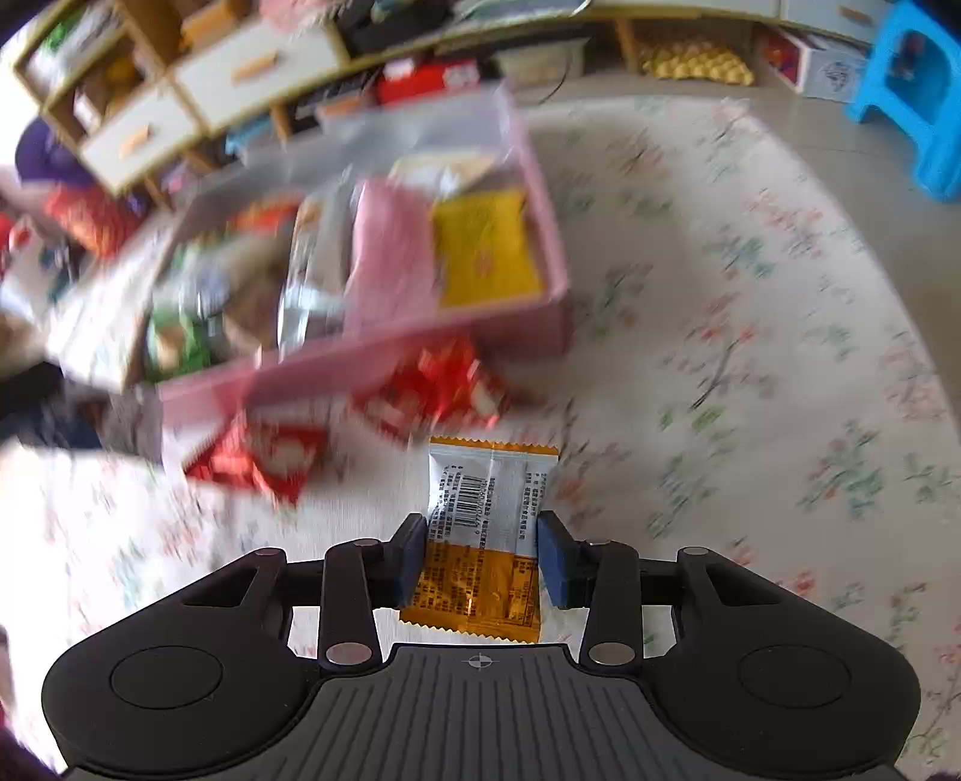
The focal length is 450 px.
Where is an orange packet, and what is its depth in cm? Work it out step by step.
Position in the image: (490, 517)
Edges: (469, 634), (488, 441)
Size in the image = √((488 − 469)² + (634 − 441)²) = 194 px
Actual size ≈ 5.4 cm
Depth = focal length × actual size ÷ size in the image = 450 × 5.4 ÷ 194 = 12.5 cm
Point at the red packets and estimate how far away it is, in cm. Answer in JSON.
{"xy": [421, 391], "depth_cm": 17.1}
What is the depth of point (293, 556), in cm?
18.6
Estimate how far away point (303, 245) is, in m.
0.208
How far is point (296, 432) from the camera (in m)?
0.199
